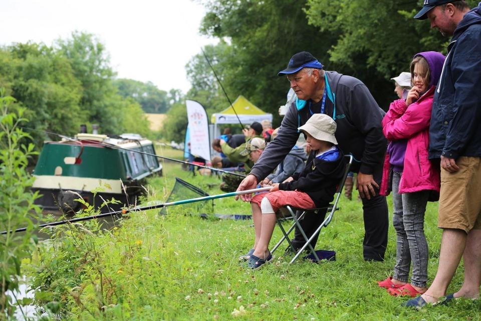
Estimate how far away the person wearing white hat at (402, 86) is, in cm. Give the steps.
Edges: (402, 71), (402, 98)
Real size ≈ 27.7 cm
Size in pixels = 98 - 71 = 27 px
Focal length ≈ 540 px
Distance = focal length · real size / size in pixels = 540 · 27.7 / 27 = 554.0 cm
